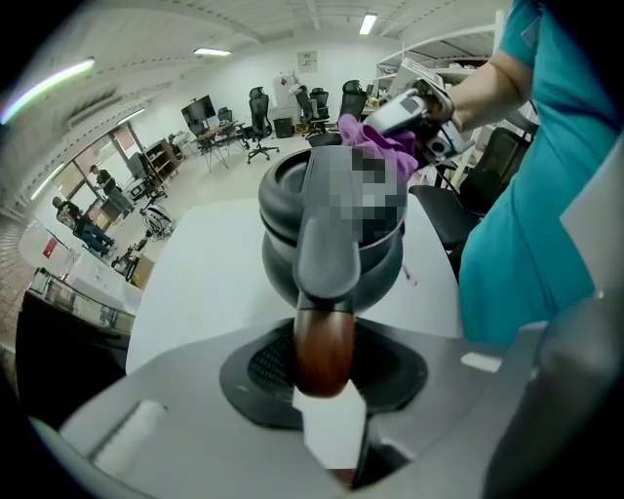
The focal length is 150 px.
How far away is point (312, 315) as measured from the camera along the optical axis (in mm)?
75

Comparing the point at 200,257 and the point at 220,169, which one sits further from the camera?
the point at 220,169

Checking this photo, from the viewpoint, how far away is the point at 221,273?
0.948 ft

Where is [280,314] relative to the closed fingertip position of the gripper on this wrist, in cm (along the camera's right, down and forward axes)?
(-6.6, 6.2, 12.4)

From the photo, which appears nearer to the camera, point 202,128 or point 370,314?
point 370,314

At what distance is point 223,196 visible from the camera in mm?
1849

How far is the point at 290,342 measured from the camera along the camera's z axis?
0.081m

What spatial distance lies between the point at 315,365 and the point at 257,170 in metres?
2.625

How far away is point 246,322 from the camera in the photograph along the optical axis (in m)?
0.229

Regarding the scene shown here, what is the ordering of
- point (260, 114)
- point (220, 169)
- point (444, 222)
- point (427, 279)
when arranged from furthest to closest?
point (220, 169)
point (260, 114)
point (444, 222)
point (427, 279)

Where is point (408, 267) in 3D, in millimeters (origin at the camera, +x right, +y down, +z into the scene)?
(183, 41, 259)

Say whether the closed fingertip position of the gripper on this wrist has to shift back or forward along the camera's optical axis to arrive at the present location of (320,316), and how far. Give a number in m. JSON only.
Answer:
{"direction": "back", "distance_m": 0.036}

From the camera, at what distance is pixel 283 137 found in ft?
10.169

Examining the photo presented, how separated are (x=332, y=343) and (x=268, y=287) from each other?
0.219 m

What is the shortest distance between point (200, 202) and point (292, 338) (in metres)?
2.578

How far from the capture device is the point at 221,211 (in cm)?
40.6

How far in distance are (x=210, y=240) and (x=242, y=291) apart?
193 mm

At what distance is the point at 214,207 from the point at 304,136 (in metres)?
3.487

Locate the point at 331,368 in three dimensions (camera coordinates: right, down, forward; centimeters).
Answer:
(1.0, 6.9, 6.9)

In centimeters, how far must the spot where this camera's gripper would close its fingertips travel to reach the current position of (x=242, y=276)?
23.2

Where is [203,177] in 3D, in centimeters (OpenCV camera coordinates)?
(-217.3, -134.9, 233.5)

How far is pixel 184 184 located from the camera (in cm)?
234.8

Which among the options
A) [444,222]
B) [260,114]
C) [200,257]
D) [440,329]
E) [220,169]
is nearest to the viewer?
[440,329]

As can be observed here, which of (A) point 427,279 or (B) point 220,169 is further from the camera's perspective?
(B) point 220,169

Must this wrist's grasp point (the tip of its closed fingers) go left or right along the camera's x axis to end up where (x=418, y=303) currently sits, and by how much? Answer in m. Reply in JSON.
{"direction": "right", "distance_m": 0.175}

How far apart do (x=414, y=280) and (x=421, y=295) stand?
0.032 m

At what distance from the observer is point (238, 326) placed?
0.224m
